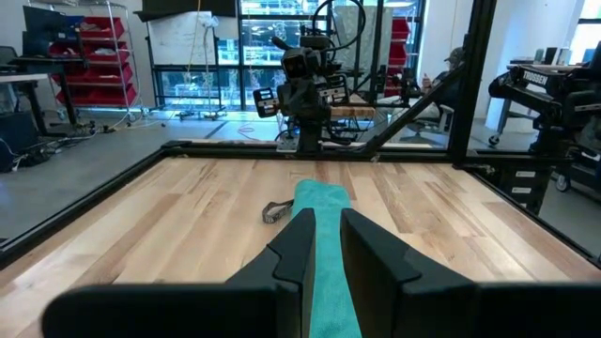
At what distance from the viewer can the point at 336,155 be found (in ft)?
2.623

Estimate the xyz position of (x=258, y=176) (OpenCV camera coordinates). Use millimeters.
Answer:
(-100, 9, 690)

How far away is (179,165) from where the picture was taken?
748 mm

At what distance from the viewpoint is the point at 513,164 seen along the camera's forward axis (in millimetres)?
799

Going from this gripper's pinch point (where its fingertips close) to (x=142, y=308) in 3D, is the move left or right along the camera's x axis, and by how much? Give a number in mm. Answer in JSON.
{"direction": "left", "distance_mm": 29}

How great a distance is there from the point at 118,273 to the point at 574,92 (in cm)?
94.0

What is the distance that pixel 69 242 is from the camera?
16.77 inches

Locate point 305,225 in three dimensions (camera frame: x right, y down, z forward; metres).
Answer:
(0.001, 0.016, 0.089)

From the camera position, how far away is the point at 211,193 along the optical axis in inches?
23.24

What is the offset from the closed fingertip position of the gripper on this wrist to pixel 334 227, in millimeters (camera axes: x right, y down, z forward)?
(37, 64, 344)

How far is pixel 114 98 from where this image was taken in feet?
13.832

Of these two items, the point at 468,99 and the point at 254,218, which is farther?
the point at 468,99

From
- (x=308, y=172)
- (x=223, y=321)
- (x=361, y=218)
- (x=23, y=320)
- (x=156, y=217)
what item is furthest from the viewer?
(x=308, y=172)

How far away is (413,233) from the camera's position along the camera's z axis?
1.526 feet

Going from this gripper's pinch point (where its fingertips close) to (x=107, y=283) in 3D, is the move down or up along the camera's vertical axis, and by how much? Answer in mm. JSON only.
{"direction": "down", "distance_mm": 111}

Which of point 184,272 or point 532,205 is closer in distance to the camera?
point 184,272

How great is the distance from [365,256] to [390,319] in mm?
17

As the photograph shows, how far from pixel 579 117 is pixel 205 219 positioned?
832 millimetres

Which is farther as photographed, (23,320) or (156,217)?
(156,217)

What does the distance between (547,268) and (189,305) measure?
0.489 m

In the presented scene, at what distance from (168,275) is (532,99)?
100.4 centimetres

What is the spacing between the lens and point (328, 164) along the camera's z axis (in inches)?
30.36

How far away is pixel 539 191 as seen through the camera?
81.4cm

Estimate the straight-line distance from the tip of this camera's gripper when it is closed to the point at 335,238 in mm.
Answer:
329

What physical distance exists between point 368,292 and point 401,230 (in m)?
0.427

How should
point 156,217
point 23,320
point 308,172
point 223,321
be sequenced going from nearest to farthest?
1. point 223,321
2. point 23,320
3. point 156,217
4. point 308,172

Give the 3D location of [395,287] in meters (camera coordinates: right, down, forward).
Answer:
(0.019, 0.023, 0.061)
